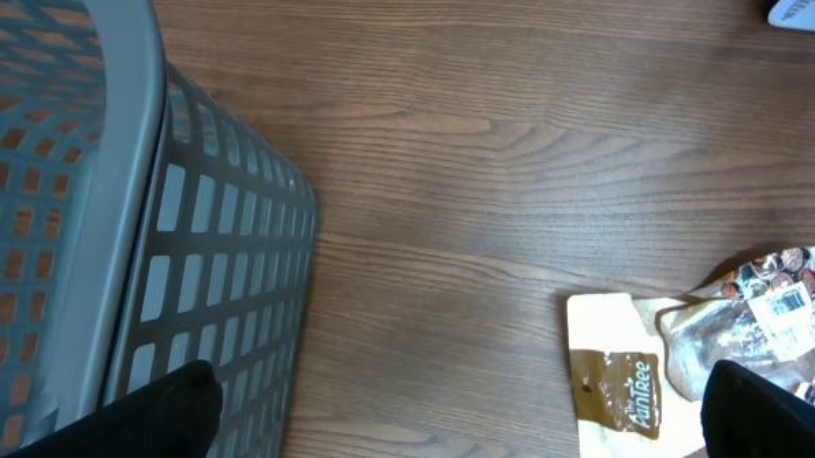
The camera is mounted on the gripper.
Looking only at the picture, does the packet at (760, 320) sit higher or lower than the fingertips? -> higher
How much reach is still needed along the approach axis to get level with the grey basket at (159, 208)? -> about 79 millimetres
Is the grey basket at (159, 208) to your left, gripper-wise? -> yep
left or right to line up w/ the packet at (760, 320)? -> right
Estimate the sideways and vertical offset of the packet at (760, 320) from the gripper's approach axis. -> 245 millimetres right, 136 millimetres down
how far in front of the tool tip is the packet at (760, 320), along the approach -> about 200 millimetres
